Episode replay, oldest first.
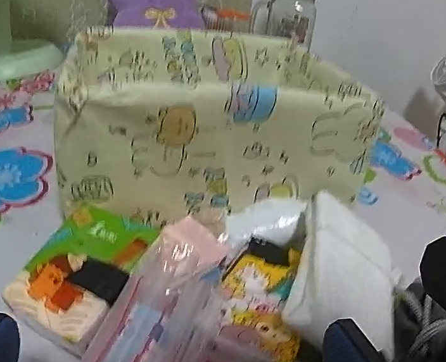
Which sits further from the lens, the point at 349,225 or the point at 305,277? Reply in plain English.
Comparing how far the point at 305,277 and the point at 349,225 are from the camera, the farther is the point at 349,225.

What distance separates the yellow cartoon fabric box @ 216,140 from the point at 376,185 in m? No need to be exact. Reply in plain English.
The segment joining the yellow cartoon fabric box @ 216,140 and the point at 376,185 has a length of 0.20 meters.

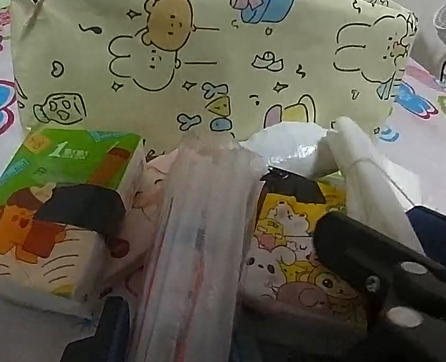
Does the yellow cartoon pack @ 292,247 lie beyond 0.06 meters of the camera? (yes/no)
Yes.

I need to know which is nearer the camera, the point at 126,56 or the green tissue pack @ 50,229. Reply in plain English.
Of the point at 126,56 and the green tissue pack @ 50,229, the lower depth value goes to the green tissue pack @ 50,229.

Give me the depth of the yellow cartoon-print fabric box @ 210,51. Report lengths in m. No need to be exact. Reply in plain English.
The estimated depth of the yellow cartoon-print fabric box @ 210,51 from the camera is 0.16 meters.

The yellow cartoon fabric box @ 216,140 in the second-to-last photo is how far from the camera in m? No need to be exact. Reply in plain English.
From where the picture was taken, the yellow cartoon fabric box @ 216,140 in the second-to-last photo is about 0.21 meters away.

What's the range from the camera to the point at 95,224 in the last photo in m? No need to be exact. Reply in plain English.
From where the picture was taken, the point at 95,224 in the last photo is about 0.12 meters away.

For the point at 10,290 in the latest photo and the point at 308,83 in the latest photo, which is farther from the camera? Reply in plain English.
Of the pair the point at 10,290 in the latest photo and the point at 308,83 in the latest photo, the one farther out is the point at 308,83 in the latest photo.

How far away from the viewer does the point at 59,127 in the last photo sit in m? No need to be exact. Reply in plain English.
Seen from the camera, the point at 59,127 in the last photo lies at a depth of 0.16 meters.

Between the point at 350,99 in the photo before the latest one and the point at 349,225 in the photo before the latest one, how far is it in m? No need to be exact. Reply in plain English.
Taking depth into account, the point at 349,225 in the photo before the latest one and the point at 350,99 in the photo before the latest one are 0.08 meters apart.

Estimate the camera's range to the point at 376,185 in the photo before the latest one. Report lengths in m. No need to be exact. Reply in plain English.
The z-distance from the camera to the point at 376,185 in the photo before the latest one is 0.34 meters.

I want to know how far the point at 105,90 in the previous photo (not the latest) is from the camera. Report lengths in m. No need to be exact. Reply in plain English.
Measured from the camera, the point at 105,90 in the previous photo (not the latest) is 0.18 meters away.

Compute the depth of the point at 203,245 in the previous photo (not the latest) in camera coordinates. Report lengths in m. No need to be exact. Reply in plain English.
The distance from the camera to the point at 203,245 in the previous photo (not the latest) is 0.22 meters.

